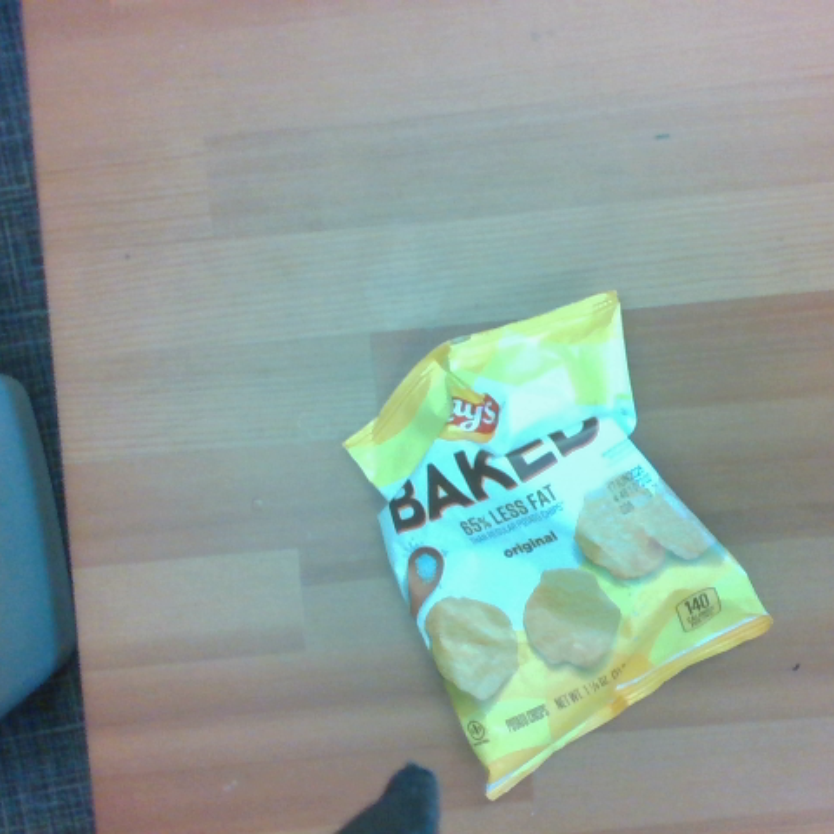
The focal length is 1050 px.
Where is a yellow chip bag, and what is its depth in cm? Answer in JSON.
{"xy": [565, 586], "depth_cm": 43.1}
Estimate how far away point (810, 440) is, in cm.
46.4
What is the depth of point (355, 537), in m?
0.466
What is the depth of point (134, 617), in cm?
46.8
